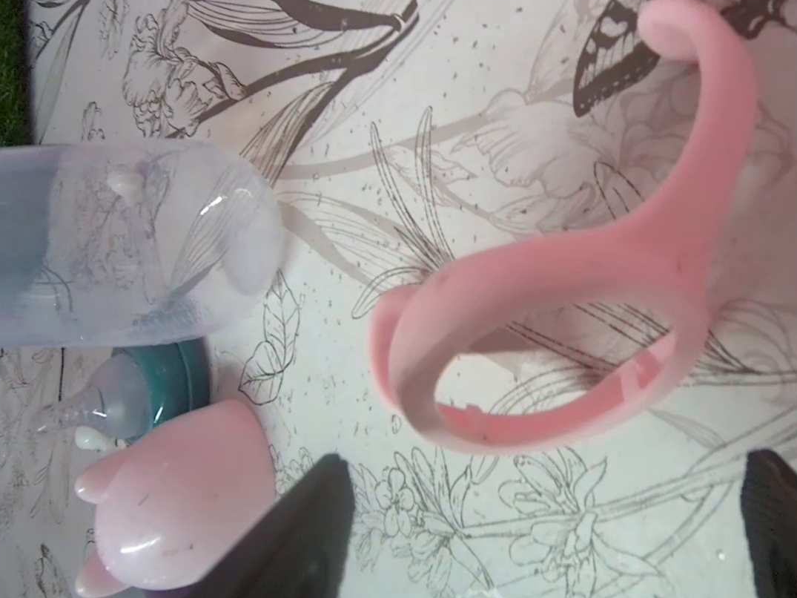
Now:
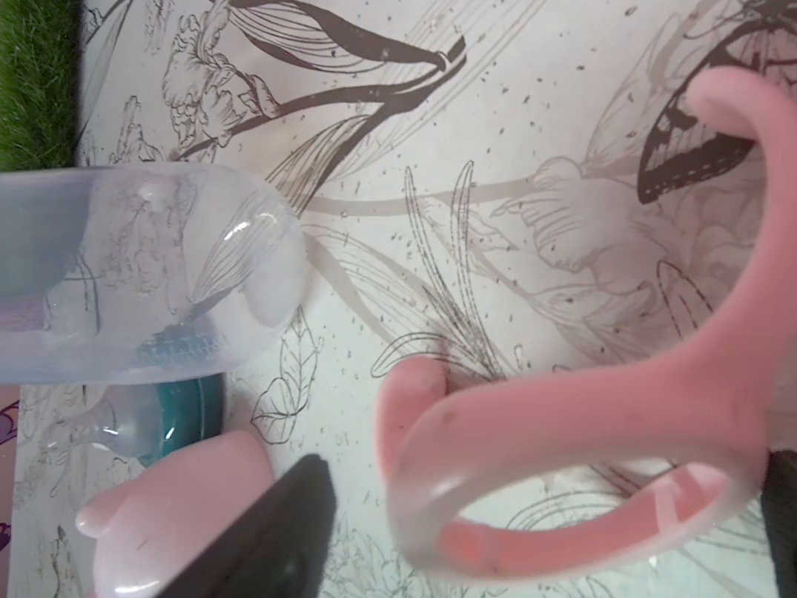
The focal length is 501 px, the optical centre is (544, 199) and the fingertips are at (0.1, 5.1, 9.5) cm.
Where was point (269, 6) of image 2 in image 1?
out of view
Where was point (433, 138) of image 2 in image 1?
[394, 92]
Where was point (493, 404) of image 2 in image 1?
[476, 263]
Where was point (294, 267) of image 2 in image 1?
[271, 234]
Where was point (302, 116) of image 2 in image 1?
[268, 93]
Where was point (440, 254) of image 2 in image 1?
[408, 195]
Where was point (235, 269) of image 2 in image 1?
[213, 247]
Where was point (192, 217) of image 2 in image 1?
[164, 206]
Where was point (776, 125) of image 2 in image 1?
[707, 35]
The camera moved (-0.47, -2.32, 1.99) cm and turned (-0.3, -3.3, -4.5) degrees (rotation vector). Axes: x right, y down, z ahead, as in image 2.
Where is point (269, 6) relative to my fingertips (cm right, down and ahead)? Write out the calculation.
In image 1: out of view, so can't triangulate
Depth by eye ≈ 25.0 cm
Right of the camera ≈ -13.8 cm
Down from the camera ≈ -9.0 cm
Offset = (right, down, depth) - fingertips = (-13.8, -9.0, 25.0) - (0.1, 5.1, 9.5) = (-13.9, -14.1, 15.5) cm
Between the fingers? no
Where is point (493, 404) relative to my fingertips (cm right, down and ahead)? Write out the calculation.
In image 1: (476, 263)
Lens distortion: small
Without the rotation = (476, 263) rotated by (0.3, 3.3, 4.5) degrees = (501, 256)
Shift in y = 256 - 404 = -148 px
Pixels from centre = 256 - 199 = 57 px
Depth = (focal length * move down - pixels from centre * move ahead) / shift = (501 * (-2.32) - 57 * 1.99) / (-148) = (-1162.32 - 113.43) / (-148) = -1275.75 / (-148) = 8.6 cm
Right of the camera ≈ -0.9 cm
Down from the camera ≈ 3.3 cm
Offset = (right, down, depth) - fingertips = (-0.9, 3.3, 8.6) - (0.1, 5.1, 9.5) = (-1.0, -1.8, -0.9) cm
Between the fingers? no
